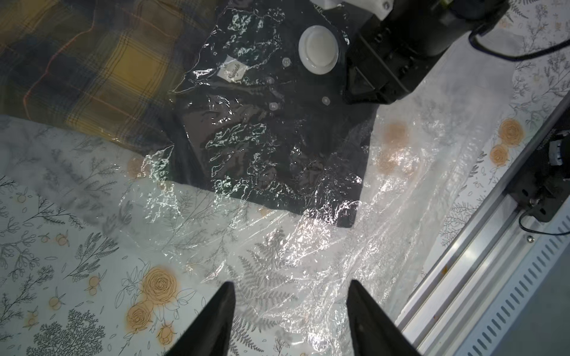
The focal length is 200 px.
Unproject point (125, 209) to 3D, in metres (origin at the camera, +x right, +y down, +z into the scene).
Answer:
(-0.204, 0.038, 0.252)

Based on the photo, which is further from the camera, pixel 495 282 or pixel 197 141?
pixel 495 282

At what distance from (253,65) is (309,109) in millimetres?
94

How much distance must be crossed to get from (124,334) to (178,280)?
0.274ft

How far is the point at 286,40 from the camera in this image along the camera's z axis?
11.04 inches

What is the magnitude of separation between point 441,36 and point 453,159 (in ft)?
0.672

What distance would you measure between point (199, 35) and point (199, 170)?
0.159 m

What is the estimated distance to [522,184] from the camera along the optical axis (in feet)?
0.938

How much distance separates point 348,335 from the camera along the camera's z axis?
0.850ft

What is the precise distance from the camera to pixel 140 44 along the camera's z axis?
22.6 centimetres

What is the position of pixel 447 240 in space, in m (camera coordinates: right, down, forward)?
(0.223, 0.084, 0.280)

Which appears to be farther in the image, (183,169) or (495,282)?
(495,282)

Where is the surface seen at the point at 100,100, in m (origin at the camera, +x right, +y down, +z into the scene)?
(-0.204, -0.078, 0.217)

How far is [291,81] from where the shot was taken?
278 millimetres

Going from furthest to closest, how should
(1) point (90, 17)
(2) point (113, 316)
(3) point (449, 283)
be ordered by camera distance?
1. (3) point (449, 283)
2. (2) point (113, 316)
3. (1) point (90, 17)

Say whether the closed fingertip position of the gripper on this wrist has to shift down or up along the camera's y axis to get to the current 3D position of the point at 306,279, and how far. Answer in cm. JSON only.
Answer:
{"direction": "down", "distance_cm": 7.5}

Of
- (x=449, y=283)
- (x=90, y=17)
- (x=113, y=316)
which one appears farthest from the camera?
(x=449, y=283)

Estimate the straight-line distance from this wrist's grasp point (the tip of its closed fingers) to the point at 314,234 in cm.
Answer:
17.6

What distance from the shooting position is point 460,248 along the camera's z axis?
281 millimetres

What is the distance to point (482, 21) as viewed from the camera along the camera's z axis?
0.131 metres

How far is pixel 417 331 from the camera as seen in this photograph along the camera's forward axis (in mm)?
267

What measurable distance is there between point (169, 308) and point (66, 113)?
236 mm

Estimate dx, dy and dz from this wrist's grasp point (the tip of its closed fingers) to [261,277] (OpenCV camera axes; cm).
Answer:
(-3.4, 7.2, 16.2)

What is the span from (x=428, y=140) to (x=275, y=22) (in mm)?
267

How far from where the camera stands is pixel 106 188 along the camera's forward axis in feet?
0.826

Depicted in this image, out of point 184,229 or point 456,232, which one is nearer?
point 184,229

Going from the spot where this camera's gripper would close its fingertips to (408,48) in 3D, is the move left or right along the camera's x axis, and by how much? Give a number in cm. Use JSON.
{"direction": "right", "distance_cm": 10.0}
